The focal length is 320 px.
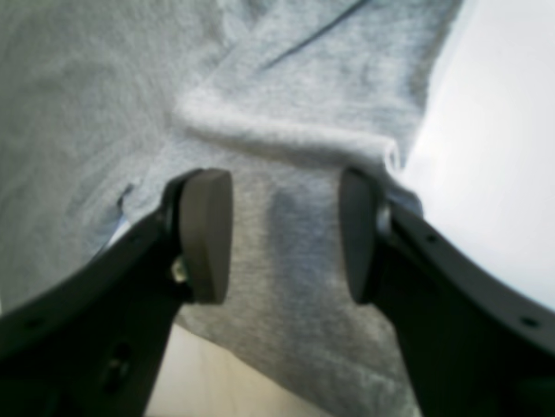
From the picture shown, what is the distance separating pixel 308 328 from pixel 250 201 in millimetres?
56

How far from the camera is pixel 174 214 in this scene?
8.7 cm

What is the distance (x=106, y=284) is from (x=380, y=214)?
2.53 inches

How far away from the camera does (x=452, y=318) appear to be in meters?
0.061

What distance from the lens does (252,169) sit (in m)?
0.135

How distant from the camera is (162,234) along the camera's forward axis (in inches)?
3.34

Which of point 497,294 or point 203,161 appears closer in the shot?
point 497,294

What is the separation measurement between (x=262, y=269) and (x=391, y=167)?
0.211 feet

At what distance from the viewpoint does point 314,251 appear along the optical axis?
119 millimetres

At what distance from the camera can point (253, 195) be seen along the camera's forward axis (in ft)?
0.440

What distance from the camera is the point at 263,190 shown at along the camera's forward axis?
0.132m

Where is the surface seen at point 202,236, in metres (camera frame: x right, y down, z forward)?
(-0.020, 0.007, 0.084)

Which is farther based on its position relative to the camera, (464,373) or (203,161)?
(203,161)

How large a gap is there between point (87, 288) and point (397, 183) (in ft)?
0.283

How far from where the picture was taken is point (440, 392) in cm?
6.6

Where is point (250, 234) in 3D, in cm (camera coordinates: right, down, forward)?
(-1.1, 1.1, 13.4)

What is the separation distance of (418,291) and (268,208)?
71 mm

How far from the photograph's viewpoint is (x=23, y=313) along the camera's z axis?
0.185 feet

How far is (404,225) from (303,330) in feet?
0.200

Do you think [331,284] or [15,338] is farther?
[331,284]

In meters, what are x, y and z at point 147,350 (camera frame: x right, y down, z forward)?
(-0.031, 0.034, 0.077)
